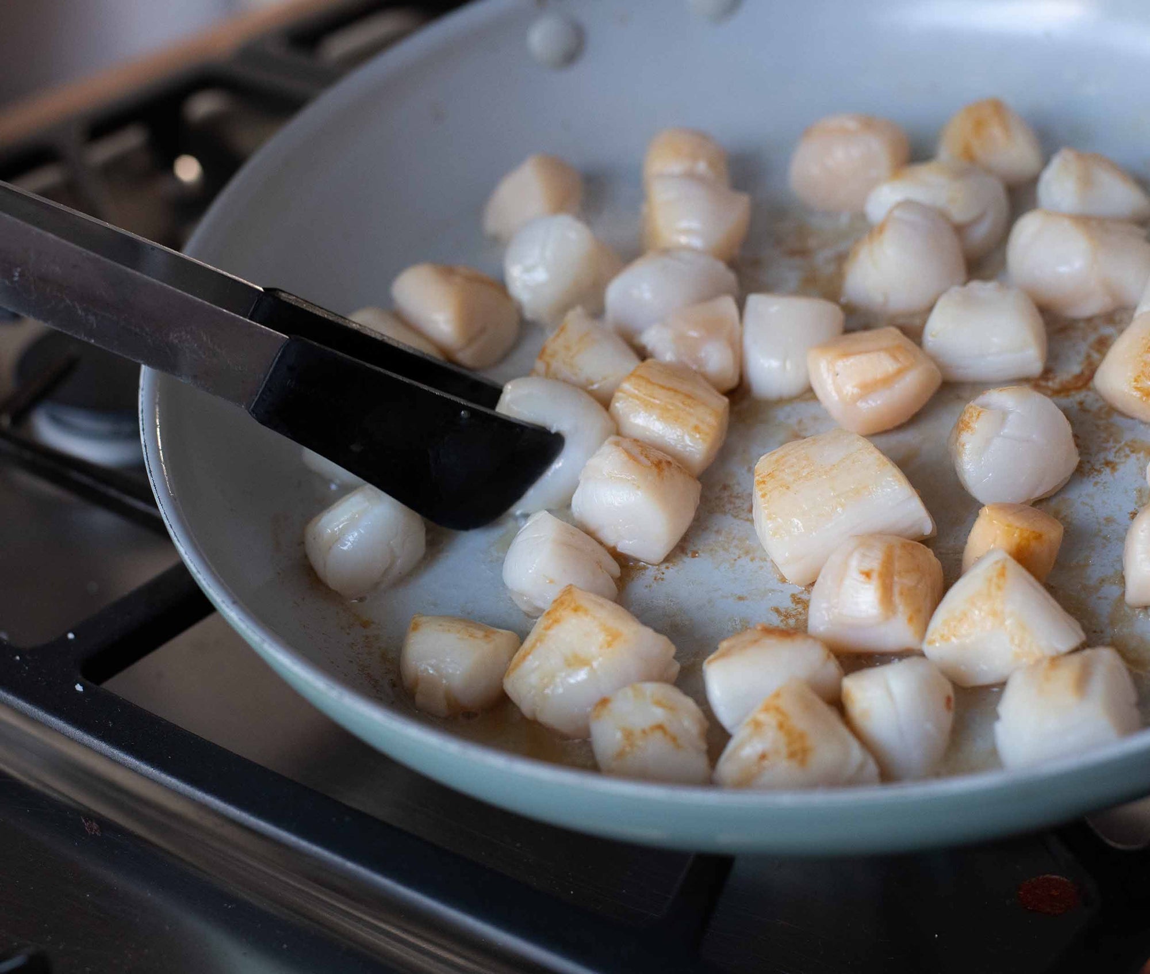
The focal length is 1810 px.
[request] Please work out how wide the white raw scallop located at column 829, row 501 is. Give it in mm. A rough figure will do. Just the number.
[reply] 35
